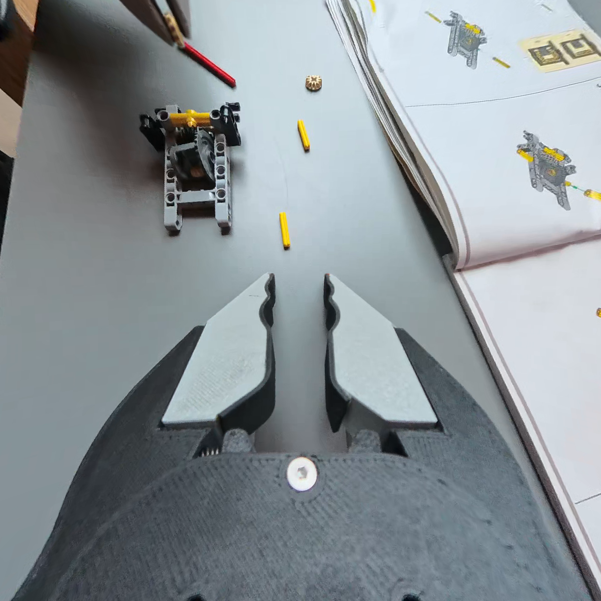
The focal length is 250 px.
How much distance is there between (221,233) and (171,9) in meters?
0.107

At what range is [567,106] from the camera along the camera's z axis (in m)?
0.184

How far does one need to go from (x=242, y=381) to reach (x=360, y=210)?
140mm

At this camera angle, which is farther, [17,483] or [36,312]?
[36,312]

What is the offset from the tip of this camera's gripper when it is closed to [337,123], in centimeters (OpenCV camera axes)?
(2.8, -11.7, 3.4)

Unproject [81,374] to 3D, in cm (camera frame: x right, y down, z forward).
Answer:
(-12.2, 4.1, 14.1)

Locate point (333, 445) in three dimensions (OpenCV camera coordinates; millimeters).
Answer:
(18, 77, 134)

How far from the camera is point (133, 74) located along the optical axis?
0.637ft

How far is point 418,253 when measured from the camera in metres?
0.162

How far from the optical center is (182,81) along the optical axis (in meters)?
0.194

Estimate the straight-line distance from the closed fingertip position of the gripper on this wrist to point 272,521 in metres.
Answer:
0.121

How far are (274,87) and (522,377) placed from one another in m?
0.257

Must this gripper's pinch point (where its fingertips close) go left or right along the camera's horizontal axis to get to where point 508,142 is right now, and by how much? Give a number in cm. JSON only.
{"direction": "right", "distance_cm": 14.3}

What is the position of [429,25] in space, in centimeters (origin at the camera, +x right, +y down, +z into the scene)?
(10.6, -22.7, 20.8)

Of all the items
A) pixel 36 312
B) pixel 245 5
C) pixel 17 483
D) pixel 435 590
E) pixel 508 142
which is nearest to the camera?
pixel 435 590

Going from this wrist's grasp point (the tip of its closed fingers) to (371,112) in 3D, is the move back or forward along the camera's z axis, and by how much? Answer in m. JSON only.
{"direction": "forward", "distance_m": 0.037}

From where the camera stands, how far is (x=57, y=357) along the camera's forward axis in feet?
0.469

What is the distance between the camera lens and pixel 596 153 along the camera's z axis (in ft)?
0.555

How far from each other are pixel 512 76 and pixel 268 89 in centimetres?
18.8

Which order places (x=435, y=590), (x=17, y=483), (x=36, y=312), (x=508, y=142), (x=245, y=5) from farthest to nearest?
(x=245, y=5), (x=508, y=142), (x=36, y=312), (x=17, y=483), (x=435, y=590)

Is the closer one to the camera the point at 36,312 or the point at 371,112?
the point at 36,312

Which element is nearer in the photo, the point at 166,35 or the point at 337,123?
the point at 166,35

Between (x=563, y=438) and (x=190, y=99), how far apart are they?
1.048ft

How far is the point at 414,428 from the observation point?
63mm

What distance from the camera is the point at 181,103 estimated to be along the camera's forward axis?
0.188 meters

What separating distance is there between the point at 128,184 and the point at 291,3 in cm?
21.1

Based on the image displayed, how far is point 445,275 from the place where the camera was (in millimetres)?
159
